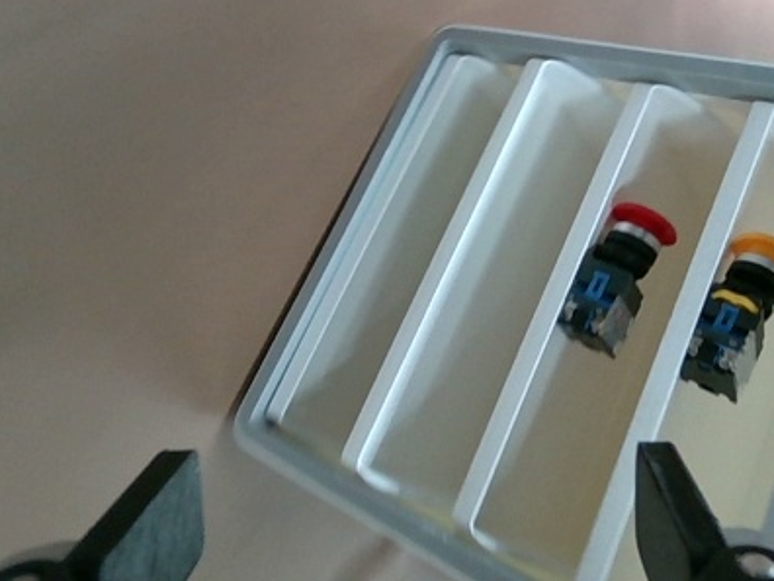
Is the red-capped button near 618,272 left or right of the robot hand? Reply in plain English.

Right, no doubt.

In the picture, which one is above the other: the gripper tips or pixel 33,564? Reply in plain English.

The gripper tips appear above pixel 33,564 in the picture.

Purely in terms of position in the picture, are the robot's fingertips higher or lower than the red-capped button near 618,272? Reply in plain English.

In the picture, the robot's fingertips appear lower than the red-capped button near 618,272.

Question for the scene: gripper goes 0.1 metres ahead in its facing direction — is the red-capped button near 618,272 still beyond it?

yes

